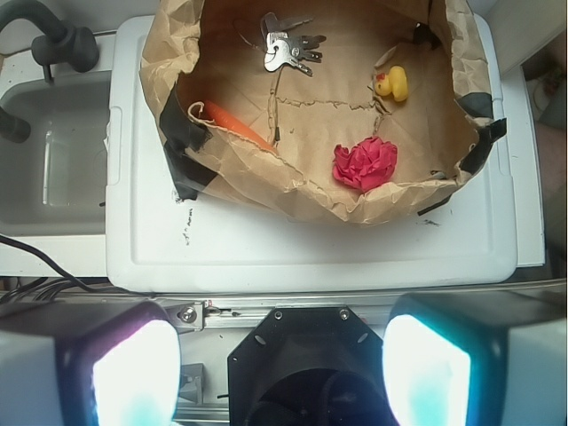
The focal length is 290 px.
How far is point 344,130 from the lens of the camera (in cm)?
29.7

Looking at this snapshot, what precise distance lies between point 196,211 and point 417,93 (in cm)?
25.7

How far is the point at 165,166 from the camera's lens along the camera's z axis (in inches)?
11.87

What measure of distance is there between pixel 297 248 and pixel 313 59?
197 millimetres

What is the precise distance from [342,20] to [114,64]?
0.820 ft

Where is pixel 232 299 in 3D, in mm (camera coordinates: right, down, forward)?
(-37, 81, 289)

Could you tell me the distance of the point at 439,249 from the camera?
288 millimetres

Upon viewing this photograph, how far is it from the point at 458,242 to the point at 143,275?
32.1cm

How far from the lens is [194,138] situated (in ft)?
0.599

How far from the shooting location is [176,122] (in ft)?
0.596

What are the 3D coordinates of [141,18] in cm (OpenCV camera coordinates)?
(-14.3, -22.1, 30.8)

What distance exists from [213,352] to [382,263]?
190 millimetres

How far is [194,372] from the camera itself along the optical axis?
0.917 feet

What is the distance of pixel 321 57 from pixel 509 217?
0.259m

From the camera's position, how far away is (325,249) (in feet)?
0.954

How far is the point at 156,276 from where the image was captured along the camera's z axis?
293 mm

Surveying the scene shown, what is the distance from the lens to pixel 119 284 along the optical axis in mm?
293

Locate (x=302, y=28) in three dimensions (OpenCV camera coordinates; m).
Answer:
(0.034, -0.198, 0.298)
